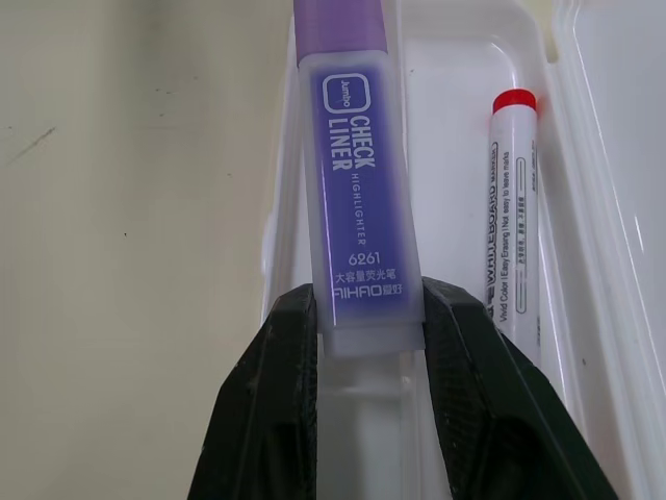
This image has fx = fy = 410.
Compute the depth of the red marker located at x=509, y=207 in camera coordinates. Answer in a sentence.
The photo places the red marker located at x=509, y=207 at a depth of 5 inches.

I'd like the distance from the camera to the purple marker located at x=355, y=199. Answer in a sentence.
The distance between the lens and the purple marker located at x=355, y=199 is 4 inches.

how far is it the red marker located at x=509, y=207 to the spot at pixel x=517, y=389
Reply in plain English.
Straight-line distance, the red marker located at x=509, y=207 to the spot at pixel x=517, y=389: 3 inches.

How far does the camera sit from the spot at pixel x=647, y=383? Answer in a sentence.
Looking through the camera, the spot at pixel x=647, y=383 is about 5 inches away.

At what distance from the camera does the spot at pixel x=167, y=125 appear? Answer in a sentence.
Measured from the camera, the spot at pixel x=167, y=125 is 6 inches away.

